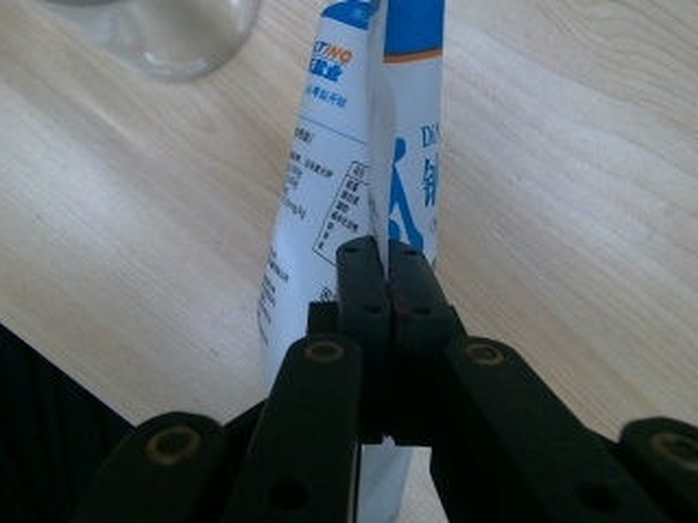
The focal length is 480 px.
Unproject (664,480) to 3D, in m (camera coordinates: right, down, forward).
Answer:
(0.034, 0.024, 0.052)

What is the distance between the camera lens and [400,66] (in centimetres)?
10.3

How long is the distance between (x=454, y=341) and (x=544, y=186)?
16.7 centimetres

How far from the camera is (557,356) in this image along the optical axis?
0.23 meters

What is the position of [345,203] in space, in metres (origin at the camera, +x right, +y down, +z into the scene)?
(-0.001, -0.014, 0.117)

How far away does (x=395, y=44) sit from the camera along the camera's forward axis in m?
0.10

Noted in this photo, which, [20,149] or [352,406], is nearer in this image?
[352,406]

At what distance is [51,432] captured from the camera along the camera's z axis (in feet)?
0.87

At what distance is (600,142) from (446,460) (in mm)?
195

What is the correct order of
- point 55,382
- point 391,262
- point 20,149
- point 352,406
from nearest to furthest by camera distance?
point 352,406 → point 391,262 → point 20,149 → point 55,382

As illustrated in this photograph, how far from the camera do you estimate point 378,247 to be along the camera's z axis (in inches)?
4.34

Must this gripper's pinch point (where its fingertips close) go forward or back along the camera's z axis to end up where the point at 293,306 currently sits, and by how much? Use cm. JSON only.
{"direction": "forward", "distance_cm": 1.9}

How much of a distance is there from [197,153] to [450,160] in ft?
0.38

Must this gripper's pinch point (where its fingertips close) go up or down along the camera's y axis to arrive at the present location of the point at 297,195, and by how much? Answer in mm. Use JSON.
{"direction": "up", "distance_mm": 24}

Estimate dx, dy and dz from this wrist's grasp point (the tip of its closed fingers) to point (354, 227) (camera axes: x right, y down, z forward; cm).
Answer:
(-0.5, -1.5, 0.7)

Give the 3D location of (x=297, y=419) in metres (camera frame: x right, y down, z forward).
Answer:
(-0.006, 0.019, 0.058)

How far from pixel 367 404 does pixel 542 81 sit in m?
0.19

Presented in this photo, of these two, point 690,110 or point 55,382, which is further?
point 55,382

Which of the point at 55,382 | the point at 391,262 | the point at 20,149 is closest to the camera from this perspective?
the point at 391,262

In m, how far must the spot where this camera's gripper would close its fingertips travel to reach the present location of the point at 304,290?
0.03

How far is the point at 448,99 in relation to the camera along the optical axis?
0.21 metres

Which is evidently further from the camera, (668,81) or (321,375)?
(668,81)

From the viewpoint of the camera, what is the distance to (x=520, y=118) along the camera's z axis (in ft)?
0.71

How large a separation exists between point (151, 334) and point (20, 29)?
0.493 feet

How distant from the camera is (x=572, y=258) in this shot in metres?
0.22

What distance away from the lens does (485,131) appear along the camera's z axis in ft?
0.71

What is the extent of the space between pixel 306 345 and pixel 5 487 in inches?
11.28
